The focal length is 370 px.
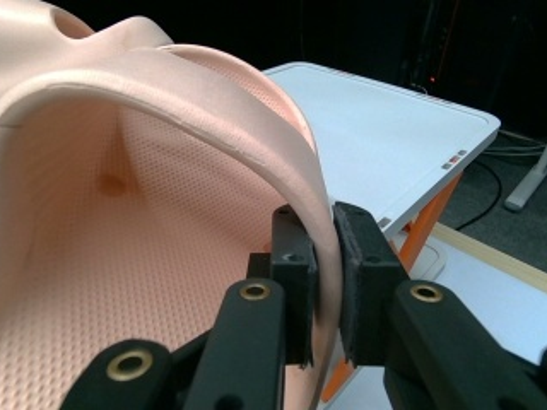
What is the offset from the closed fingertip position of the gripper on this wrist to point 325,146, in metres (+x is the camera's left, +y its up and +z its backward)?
(-0.028, 0.051, -0.168)

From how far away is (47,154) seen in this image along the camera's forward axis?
108 mm

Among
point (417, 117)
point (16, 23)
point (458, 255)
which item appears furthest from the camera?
point (458, 255)

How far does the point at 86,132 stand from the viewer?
0.127 metres

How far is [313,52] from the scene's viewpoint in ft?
5.224

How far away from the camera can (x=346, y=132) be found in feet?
0.973

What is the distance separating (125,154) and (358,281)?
12.4 centimetres

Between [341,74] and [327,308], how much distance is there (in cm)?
36.6

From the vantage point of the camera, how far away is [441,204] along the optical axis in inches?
10.75

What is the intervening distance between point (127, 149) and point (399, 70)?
1564 millimetres

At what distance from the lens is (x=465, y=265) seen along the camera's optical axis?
413 mm

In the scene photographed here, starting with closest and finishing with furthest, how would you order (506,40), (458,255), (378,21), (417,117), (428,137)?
(428,137) → (417,117) → (458,255) → (506,40) → (378,21)

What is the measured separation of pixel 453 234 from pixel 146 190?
1.404 feet

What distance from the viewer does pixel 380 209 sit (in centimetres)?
21.6

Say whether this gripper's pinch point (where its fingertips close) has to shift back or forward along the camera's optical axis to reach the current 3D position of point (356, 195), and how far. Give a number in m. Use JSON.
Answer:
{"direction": "forward", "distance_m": 0.116}

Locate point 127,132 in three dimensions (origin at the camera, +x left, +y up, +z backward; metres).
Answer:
(0.061, 0.030, -0.156)

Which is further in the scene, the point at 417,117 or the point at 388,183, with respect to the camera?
the point at 417,117

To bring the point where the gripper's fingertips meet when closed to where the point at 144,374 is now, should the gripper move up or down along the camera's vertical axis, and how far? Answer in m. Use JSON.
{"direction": "down", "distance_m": 0.018}

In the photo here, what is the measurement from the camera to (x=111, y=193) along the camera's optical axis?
160mm

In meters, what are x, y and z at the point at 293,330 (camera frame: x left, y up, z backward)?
(-0.004, -0.026, -0.077)

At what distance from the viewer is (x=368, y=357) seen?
0.254 ft

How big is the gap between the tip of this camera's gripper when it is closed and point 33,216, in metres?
0.083

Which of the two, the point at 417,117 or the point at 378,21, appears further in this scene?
the point at 378,21

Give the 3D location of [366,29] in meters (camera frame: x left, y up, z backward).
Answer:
(-0.386, 0.725, -1.520)

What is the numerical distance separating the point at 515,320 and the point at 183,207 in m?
0.353

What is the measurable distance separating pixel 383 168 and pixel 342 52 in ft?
5.060
